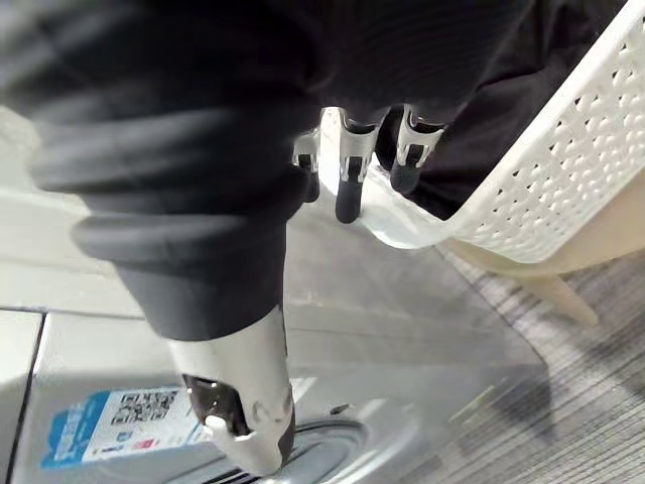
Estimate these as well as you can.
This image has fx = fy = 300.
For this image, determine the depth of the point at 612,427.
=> Roughly 46.2 cm.
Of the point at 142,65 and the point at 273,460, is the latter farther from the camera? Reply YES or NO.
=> YES.
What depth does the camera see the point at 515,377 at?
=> Roughly 52.9 cm.
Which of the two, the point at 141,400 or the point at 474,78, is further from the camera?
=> The point at 141,400.
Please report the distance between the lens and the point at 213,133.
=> Roughly 4.6 cm.
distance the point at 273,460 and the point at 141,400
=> Roughly 12.1 cm.
